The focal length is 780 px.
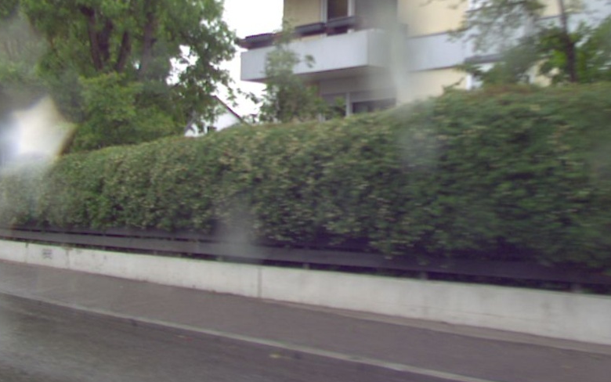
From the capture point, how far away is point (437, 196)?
842 cm

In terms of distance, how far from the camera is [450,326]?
29.0 ft

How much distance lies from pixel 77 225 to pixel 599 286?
35.9 ft

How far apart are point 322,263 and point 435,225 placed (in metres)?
2.28

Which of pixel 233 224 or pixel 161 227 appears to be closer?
pixel 233 224

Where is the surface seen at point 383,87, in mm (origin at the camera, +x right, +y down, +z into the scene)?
(1966, -2536, 19630)

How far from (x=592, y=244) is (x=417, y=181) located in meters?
2.08

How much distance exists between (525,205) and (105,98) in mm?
12181

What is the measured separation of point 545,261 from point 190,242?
6498mm

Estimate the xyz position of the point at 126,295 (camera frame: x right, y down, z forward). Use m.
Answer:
(-3.02, 1.72, 13.24)

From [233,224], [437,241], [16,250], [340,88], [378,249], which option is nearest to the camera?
[437,241]

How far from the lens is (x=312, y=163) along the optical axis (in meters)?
10.0

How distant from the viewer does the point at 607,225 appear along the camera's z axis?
23.4 feet

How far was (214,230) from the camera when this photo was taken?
12309mm

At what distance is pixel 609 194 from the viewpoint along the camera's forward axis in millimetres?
7028

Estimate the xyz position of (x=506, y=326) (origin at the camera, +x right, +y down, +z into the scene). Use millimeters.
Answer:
(2152, 1403, 8310)

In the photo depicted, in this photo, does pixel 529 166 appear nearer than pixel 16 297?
Yes

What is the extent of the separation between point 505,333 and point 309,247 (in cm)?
314

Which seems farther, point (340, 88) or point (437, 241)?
point (340, 88)

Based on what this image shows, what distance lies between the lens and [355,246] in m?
9.76

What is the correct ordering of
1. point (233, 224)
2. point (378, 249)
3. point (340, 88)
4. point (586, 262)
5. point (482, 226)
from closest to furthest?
point (586, 262), point (482, 226), point (378, 249), point (233, 224), point (340, 88)

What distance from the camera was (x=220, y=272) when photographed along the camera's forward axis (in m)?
12.0

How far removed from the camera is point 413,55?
18.8 meters
